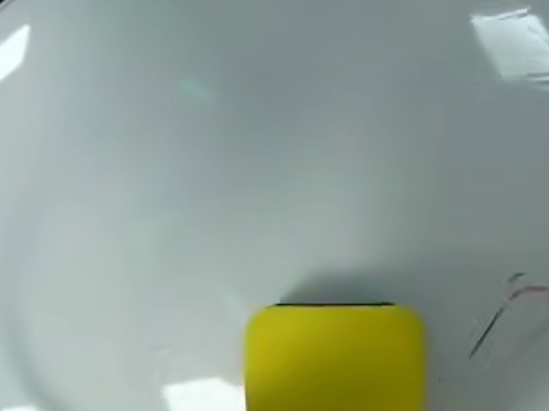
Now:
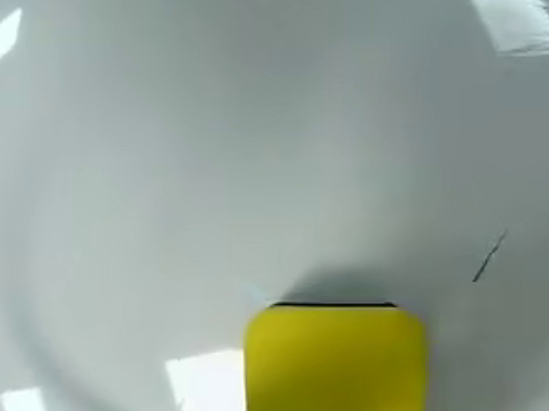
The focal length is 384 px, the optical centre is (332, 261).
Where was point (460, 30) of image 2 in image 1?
[466, 61]
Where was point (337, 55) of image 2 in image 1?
[343, 86]
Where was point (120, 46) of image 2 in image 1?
[128, 69]
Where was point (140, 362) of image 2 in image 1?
[140, 387]
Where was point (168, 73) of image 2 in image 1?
[174, 99]
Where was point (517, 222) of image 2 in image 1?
[520, 256]
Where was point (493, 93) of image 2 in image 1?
[498, 125]
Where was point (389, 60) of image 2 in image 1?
[395, 92]
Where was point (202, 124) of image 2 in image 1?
[208, 152]
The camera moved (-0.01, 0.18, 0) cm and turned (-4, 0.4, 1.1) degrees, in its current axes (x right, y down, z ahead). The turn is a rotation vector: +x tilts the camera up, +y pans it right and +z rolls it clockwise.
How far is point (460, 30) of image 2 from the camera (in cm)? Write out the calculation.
Match in image 1: (466, 61)
Lens distortion: too large to triangulate
Depth by eye ≈ 12.9 cm
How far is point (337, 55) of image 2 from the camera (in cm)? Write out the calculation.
Match in image 1: (343, 86)
Lens distortion: too large to triangulate
Depth by eye ≈ 13.2 cm
